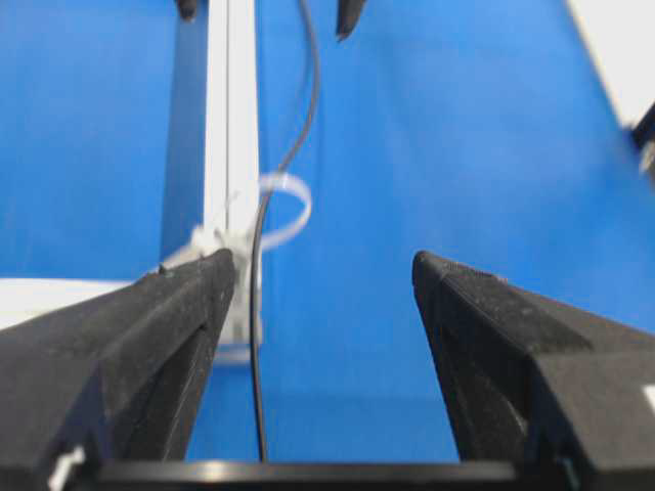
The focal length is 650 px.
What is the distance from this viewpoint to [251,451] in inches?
11.62

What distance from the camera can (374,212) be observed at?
393 millimetres

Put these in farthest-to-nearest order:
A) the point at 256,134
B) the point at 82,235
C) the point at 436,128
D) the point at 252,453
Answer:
the point at 436,128 → the point at 256,134 → the point at 82,235 → the point at 252,453

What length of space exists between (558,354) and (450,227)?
1.049 ft

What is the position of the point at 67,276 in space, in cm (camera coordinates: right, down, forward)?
(-12.6, 1.8, 32.9)

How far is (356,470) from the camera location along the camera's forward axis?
0.068 m

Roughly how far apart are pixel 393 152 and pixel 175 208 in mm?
147

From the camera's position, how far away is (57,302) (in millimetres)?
289

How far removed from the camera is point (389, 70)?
47.3 centimetres

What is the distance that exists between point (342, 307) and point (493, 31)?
30.1cm

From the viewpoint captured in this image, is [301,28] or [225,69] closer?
[225,69]

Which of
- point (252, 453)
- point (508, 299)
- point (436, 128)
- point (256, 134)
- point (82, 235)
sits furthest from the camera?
point (436, 128)

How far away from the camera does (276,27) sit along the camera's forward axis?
47.7 centimetres

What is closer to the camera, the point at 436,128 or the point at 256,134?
the point at 256,134

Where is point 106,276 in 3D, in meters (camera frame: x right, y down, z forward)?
(-0.107, 0.018, 0.334)

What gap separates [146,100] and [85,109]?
3.7 cm

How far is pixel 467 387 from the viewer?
4.96 inches

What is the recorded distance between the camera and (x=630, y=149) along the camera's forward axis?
47.2 centimetres

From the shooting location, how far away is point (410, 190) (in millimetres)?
409

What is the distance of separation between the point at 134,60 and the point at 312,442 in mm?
271

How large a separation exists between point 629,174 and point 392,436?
0.895ft

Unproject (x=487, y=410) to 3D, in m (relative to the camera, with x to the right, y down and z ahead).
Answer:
(0.032, 0.032, 0.121)
